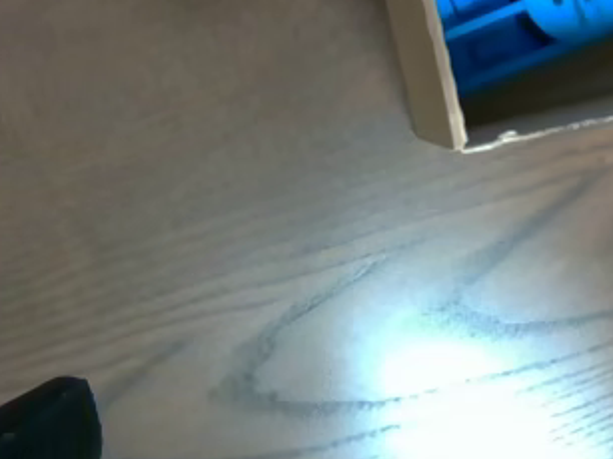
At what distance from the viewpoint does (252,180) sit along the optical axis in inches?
12.30

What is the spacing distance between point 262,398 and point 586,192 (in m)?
0.190

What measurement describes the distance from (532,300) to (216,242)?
158mm

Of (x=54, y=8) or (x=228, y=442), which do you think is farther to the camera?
(x=228, y=442)

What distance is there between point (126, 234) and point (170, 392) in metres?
0.080

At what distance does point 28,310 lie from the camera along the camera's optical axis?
32.8cm

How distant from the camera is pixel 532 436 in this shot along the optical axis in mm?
331

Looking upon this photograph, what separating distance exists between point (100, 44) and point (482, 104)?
178 millimetres

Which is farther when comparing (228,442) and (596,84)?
(228,442)

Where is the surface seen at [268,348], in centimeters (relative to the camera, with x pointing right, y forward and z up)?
(-1.7, 32.7, -5.8)

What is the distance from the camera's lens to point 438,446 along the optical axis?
333 millimetres

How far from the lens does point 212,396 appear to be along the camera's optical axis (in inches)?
13.09

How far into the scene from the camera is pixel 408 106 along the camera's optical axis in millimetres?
303

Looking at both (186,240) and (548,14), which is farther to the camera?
(186,240)

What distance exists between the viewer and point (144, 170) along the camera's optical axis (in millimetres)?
314

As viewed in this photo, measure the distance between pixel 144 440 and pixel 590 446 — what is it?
0.745 feet

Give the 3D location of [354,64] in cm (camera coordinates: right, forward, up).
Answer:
(2.3, 30.1, 7.8)

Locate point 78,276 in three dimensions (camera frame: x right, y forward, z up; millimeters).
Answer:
(-106, 324, -21)

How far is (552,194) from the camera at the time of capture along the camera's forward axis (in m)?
0.308

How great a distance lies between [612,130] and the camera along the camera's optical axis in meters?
0.301

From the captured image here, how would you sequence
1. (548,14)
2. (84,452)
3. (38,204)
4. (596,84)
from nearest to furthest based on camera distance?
(84,452) → (548,14) → (596,84) → (38,204)

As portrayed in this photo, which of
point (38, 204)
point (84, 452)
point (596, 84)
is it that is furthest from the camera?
point (38, 204)

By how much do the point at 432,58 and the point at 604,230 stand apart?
16.1 centimetres
